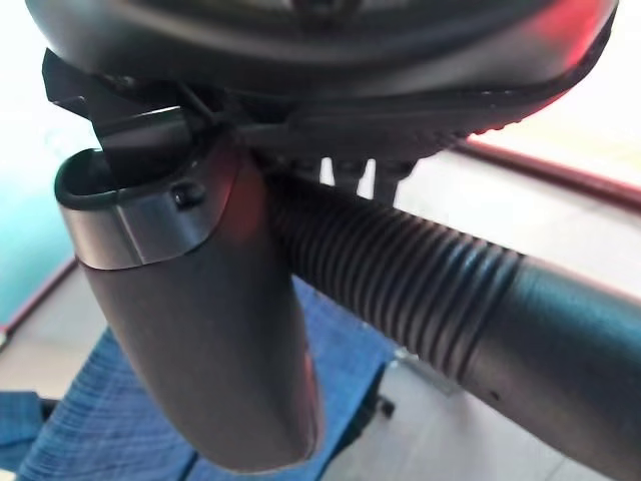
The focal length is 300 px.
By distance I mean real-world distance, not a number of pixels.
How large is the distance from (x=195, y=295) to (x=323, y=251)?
0.095ft

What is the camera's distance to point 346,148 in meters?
0.067

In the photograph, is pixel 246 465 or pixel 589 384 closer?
pixel 589 384

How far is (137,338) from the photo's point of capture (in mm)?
65

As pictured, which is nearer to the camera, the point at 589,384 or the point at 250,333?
the point at 589,384

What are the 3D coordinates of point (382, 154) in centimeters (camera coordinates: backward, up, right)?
(-7.0, 2.2, 1.4)

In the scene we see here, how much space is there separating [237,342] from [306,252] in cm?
2.6

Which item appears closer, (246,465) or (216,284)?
(216,284)

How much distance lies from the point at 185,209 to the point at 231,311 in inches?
0.94

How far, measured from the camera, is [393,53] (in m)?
0.045

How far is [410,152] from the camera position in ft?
0.225

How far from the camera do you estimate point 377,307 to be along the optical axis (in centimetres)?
6.5

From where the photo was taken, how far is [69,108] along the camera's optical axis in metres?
0.054

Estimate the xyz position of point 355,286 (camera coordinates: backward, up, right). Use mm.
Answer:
(-67, -8, 8)

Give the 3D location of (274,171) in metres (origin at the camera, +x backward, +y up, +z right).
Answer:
(-0.083, 0.022, -0.012)

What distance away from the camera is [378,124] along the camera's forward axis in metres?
0.058

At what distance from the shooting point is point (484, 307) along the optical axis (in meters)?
0.054

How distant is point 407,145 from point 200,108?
4.2 centimetres

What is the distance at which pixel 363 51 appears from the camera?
0.045 meters

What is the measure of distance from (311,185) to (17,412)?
58.5 centimetres
